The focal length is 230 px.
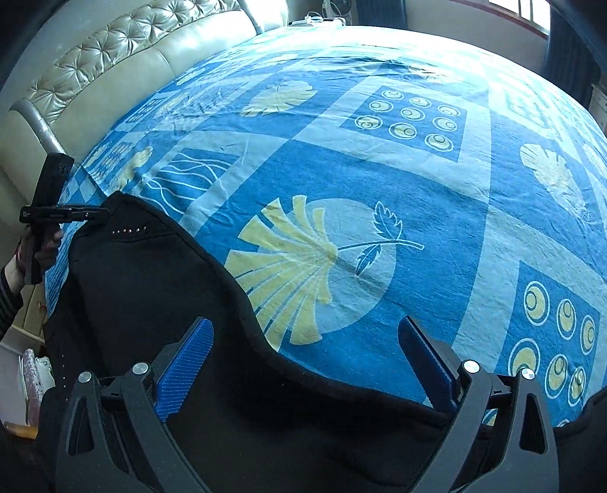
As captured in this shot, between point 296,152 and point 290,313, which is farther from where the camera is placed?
point 296,152

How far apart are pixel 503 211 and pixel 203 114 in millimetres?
509

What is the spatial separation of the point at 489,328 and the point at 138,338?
10.78 inches

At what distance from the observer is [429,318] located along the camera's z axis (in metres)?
0.135

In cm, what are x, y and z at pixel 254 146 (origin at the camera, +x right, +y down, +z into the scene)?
(-6.4, -13.4, 26.0)

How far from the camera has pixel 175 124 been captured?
0.387 metres

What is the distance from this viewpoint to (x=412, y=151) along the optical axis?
21.1 centimetres

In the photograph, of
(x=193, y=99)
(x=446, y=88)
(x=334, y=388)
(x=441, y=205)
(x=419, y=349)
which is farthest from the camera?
(x=193, y=99)

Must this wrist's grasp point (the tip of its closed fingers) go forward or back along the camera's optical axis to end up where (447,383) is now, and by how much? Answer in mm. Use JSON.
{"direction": "back", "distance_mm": 67}

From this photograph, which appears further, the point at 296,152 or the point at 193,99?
the point at 193,99

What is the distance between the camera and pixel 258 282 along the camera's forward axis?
0.558ft

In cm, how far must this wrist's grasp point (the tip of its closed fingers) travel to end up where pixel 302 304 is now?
2.8

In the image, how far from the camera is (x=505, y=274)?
0.434 ft

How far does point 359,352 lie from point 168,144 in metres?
0.446

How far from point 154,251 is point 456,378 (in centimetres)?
24.9

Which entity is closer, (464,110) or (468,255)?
(468,255)

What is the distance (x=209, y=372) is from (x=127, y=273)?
143mm

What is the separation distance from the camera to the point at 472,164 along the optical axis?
0.621ft

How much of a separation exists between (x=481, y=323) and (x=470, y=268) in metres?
0.043

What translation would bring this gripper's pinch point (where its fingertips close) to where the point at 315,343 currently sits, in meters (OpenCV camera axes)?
(0.005, 0.021, 0.014)

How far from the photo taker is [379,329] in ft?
0.458

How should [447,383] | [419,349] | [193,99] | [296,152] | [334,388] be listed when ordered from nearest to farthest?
[447,383]
[419,349]
[334,388]
[296,152]
[193,99]

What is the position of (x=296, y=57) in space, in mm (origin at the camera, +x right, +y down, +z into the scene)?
(-29, -541, 467)

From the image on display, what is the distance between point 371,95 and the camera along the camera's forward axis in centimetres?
28.4

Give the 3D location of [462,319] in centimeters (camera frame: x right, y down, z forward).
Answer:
(10.7, 4.4, 12.8)

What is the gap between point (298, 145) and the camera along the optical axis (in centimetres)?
24.4

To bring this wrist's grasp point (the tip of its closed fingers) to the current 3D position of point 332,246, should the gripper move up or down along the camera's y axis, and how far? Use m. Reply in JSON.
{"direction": "up", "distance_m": 0.042}
